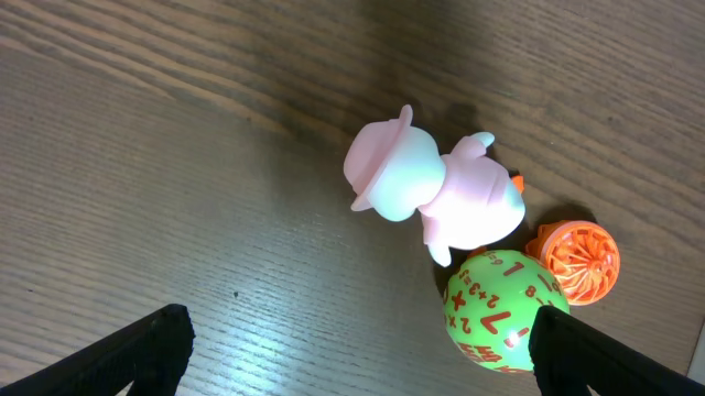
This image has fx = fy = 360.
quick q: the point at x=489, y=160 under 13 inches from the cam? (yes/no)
Yes
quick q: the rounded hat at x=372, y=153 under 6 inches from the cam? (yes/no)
No
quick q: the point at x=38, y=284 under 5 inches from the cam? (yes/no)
No
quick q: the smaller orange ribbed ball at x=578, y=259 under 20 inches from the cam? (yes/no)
Yes
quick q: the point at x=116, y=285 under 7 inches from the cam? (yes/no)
No
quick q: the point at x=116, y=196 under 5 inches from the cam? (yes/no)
No
